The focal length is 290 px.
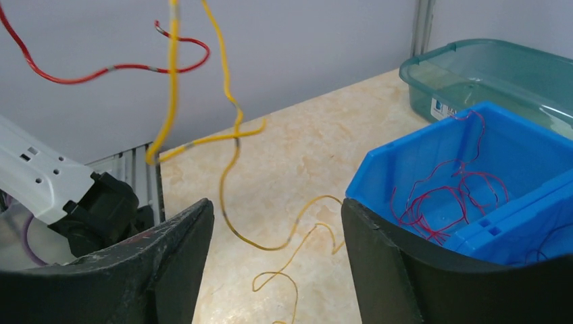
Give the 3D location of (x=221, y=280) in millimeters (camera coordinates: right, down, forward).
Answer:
(-89, 160, 401)

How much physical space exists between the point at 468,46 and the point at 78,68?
79.0cm

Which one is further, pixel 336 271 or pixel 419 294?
pixel 336 271

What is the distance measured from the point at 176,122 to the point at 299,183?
34.7 cm

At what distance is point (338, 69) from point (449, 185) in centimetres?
42.5

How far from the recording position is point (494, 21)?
0.600m

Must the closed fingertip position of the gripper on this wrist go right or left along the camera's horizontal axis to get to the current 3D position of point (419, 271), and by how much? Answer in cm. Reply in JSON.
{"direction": "right", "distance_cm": 3.4}

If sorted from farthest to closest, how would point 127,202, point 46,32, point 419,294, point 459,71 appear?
point 459,71
point 46,32
point 127,202
point 419,294

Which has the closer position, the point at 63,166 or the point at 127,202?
the point at 63,166

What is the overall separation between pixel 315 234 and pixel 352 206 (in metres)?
0.312

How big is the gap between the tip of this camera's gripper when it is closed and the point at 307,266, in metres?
0.275

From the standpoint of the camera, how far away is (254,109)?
28.60 inches

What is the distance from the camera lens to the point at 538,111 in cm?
54.8

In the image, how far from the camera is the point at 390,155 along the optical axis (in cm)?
38.2

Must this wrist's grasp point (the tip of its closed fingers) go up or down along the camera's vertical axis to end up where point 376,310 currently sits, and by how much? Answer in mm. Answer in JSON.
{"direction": "down", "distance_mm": 28}

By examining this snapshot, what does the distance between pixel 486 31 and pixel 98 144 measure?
2.893 feet

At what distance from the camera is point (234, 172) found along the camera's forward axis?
1.832 feet

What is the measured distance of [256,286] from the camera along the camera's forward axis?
0.387 metres

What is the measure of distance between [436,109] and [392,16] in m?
0.329

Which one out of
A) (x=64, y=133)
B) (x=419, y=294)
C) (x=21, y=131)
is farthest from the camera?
(x=64, y=133)

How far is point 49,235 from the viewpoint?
0.507 metres

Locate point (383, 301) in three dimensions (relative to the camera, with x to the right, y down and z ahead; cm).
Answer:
(3.0, 4.2, 8.9)

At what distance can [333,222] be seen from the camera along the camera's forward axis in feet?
1.445

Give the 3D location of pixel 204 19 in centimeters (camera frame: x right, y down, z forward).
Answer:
(-16.2, -28.4, 57.1)

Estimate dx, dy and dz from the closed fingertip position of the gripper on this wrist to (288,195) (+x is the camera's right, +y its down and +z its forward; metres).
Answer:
(0.006, 0.033, 0.346)

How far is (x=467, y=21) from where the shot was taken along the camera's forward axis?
2.140 ft

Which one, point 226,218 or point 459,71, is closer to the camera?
point 226,218
